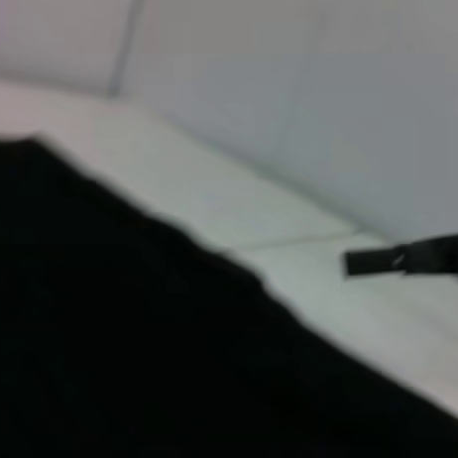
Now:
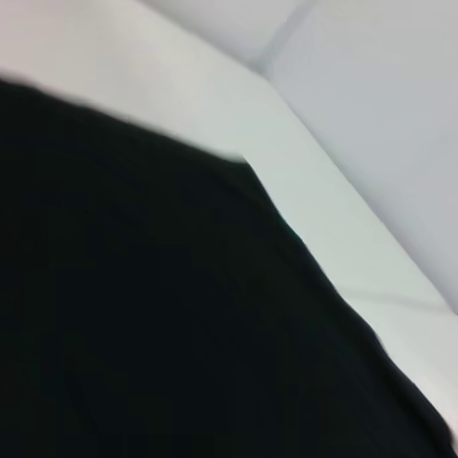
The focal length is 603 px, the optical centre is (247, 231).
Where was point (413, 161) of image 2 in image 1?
[276, 124]
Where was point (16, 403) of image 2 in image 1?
out of view
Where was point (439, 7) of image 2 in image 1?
out of view
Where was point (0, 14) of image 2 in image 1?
out of view
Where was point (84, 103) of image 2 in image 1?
out of view
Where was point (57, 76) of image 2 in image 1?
out of view
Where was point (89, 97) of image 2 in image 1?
out of view
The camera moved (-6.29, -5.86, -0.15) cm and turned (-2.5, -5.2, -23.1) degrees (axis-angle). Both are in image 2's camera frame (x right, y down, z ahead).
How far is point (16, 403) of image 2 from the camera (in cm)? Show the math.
In image 1: out of view, so can't triangulate
Depth by eye ≈ 28.0 cm
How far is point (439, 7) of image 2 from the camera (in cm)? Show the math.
In image 1: out of view, so can't triangulate
Depth by eye ≈ 103.8 cm
